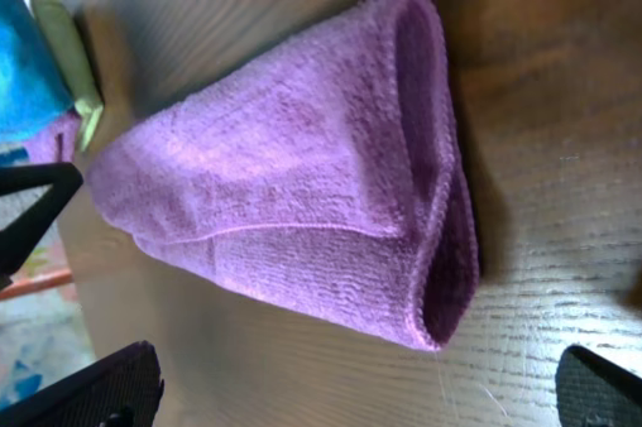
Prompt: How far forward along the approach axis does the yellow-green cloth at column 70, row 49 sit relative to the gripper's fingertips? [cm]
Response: 33.9

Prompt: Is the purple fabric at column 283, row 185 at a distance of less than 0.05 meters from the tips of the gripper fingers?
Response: No.

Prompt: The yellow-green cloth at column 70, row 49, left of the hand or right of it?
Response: left

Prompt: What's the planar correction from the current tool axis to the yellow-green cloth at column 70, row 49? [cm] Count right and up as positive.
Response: (-26.7, 6.3)

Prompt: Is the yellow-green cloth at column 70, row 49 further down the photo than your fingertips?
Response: No.

